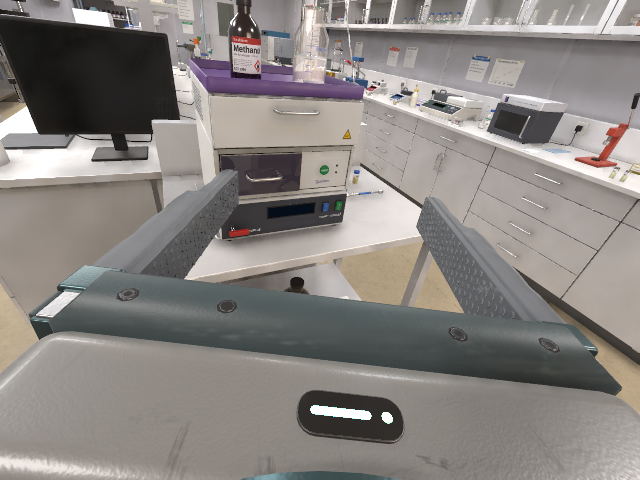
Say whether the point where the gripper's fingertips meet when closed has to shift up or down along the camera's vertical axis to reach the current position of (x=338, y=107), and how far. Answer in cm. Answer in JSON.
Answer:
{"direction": "up", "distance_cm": 29.9}

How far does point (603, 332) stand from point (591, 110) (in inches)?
61.41

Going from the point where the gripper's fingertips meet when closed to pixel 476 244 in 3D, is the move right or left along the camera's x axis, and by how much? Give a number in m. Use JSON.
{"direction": "right", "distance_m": 0.070}

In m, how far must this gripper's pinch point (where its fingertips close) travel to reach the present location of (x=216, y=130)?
0.532

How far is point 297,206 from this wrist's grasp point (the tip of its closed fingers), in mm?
644

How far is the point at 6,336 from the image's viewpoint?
1372 mm

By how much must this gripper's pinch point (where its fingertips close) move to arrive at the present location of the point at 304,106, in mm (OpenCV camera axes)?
(-44, -285, 481)

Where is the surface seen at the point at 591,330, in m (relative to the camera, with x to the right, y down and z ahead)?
(1.678, 0.559, 1.810)

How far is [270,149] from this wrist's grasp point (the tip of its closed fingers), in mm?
567

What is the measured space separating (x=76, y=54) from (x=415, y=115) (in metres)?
2.462

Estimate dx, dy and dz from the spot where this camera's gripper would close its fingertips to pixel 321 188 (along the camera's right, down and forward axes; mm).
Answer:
(-3, -121, 642)

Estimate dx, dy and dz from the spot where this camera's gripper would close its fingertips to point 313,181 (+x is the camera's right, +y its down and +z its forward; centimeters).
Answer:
(-2.6, -13.7, 62.0)

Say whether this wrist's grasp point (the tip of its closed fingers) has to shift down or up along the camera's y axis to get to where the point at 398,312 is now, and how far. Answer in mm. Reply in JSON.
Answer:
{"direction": "down", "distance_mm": 48}

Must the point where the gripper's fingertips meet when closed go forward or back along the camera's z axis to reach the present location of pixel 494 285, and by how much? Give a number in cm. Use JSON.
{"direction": "back", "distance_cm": 8.9}

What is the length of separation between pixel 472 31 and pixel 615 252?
2.124 m

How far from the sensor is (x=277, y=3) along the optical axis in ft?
21.882

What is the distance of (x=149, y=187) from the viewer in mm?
1212

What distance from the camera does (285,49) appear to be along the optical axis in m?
5.932

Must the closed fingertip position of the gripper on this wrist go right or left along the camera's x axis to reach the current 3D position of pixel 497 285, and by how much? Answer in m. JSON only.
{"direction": "right", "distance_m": 0.063}

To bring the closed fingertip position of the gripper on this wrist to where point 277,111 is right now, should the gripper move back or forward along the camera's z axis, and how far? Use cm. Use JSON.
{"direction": "forward", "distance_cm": 43.7}
